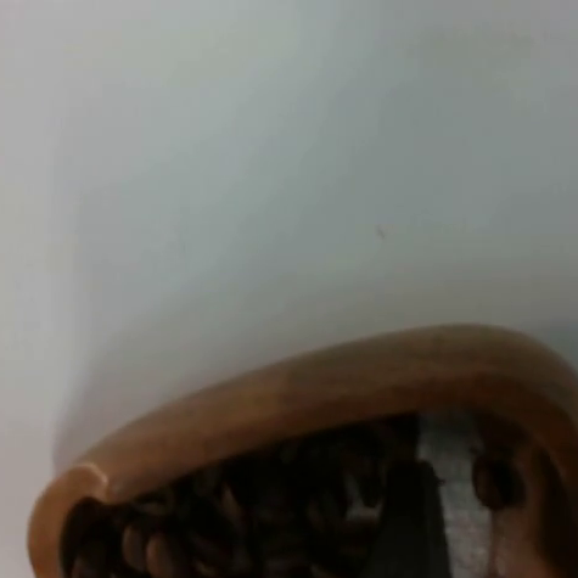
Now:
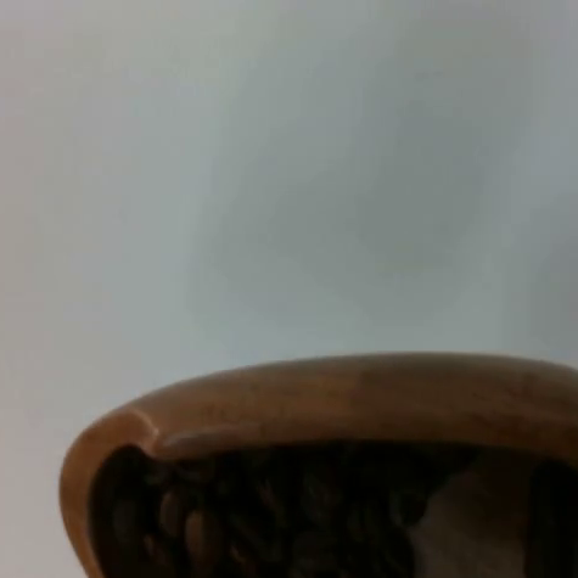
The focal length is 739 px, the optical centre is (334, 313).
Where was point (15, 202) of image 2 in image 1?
out of view
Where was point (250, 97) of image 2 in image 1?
out of view
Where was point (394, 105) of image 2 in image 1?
out of view
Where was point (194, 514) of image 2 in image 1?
moved
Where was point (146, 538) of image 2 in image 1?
moved
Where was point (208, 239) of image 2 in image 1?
[34, 130]
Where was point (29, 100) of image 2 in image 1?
out of view
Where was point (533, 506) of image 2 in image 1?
on the gripper
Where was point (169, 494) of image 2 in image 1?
moved
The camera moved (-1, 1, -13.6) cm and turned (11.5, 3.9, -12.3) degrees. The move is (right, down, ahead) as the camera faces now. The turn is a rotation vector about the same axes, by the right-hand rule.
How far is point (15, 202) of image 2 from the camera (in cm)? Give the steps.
Match in image 1: out of view, so can't triangulate
Depth ≈ 26.7 cm
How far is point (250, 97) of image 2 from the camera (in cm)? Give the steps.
Match in image 1: out of view, so can't triangulate
Depth ≈ 26.6 cm
